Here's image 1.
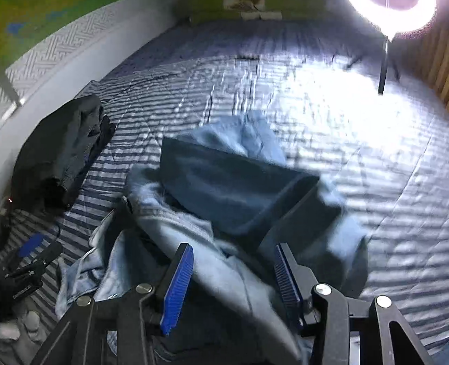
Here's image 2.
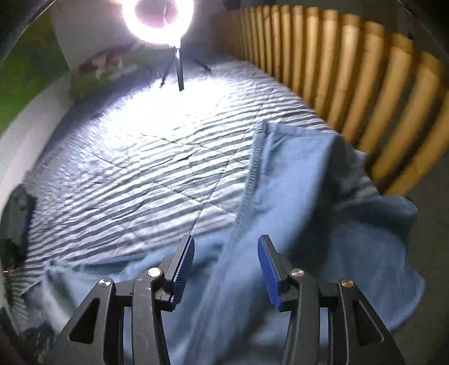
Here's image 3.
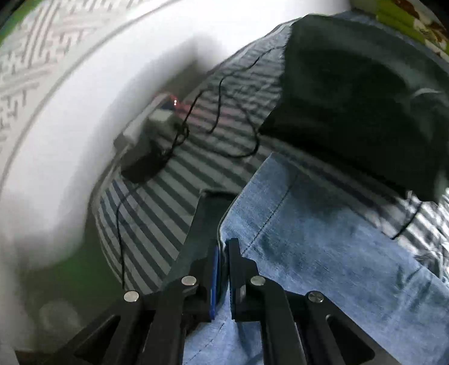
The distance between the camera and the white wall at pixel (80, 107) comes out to 0.230 meters.
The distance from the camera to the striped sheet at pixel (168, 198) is 0.264 meters.
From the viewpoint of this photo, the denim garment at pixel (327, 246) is 0.140 meters away.
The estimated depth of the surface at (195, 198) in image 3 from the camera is 0.249 meters.
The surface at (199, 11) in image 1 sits 1.059 meters from the camera.
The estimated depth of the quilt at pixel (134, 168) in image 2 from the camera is 0.335 meters.
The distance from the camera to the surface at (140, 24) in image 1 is 1.028 meters.
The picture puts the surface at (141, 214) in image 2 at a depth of 0.274 meters.
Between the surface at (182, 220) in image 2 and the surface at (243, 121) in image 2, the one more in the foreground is the surface at (182, 220) in image 2.
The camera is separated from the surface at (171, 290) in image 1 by 0.078 meters.
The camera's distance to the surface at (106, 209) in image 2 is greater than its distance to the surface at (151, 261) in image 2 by 0.071 meters.
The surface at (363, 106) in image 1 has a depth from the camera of 0.386 meters.
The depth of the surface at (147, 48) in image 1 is 0.940 meters.
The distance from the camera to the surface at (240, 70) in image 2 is 0.552 meters.
